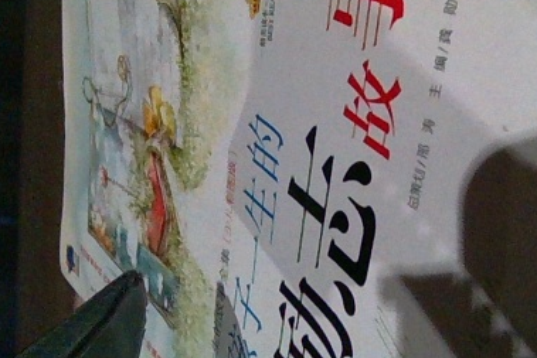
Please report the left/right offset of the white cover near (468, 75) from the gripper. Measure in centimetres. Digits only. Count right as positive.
+1.1
